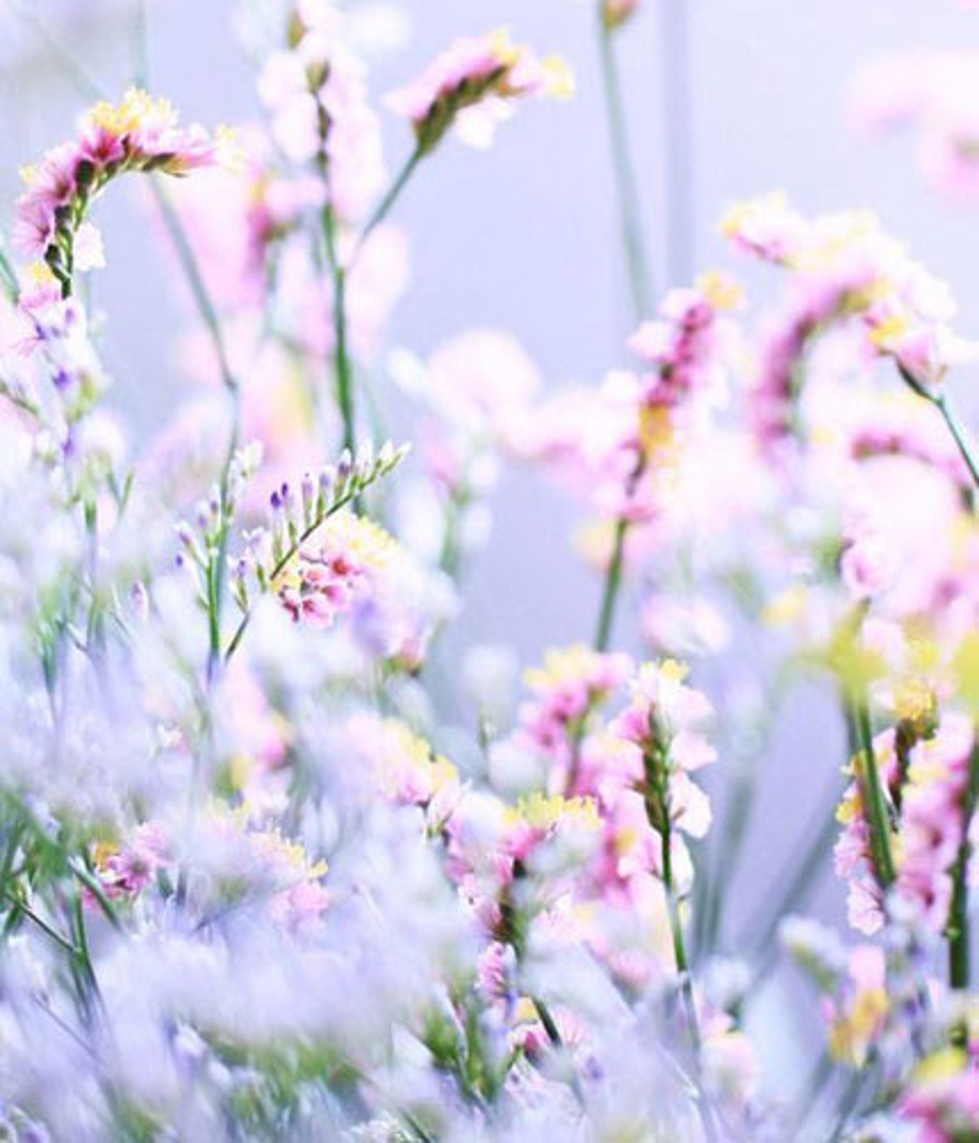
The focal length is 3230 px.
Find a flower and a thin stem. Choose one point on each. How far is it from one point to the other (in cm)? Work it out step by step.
Flower: at (474, 87), depth ≈ 72.7 cm
Thin stem: at (233, 436), depth ≈ 67.7 cm
Difference across the image ≈ 9.5 cm
Depth difference = 72.7 − 67.7 = 5.0 cm
Straight-line distance = √(difference across the image² + depth difference²) = √(9.5² + 5.0²) = 10.7 cm
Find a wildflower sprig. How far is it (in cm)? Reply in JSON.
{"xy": [303, 522], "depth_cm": 61.0}
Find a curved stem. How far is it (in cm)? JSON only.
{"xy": [624, 176], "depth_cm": 82.7}
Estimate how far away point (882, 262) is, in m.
0.70
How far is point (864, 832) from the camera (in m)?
0.67
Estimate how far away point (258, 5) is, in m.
0.74
